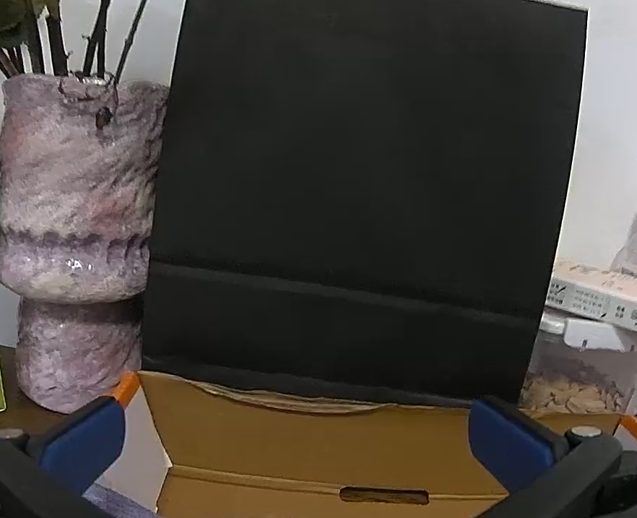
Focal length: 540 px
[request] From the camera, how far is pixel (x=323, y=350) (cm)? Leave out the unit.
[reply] 33.5
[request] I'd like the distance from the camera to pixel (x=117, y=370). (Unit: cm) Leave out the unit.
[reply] 36.4
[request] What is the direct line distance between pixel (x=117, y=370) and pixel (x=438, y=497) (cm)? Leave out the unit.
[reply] 24.0
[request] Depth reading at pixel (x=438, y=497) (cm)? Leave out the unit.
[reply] 32.3
